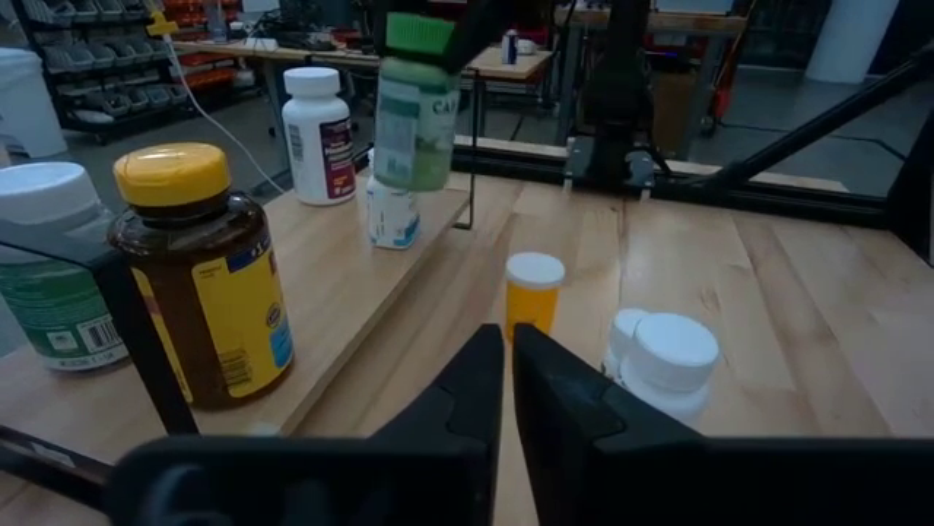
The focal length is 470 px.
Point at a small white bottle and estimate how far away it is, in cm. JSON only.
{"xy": [315, 111], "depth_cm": 44.7}
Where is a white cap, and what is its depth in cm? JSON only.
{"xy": [676, 351], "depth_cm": 24.8}
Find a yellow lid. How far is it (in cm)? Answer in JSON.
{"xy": [172, 174], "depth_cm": 20.8}
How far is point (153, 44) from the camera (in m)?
3.49
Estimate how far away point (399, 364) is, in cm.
37.0
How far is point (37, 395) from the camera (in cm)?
27.1
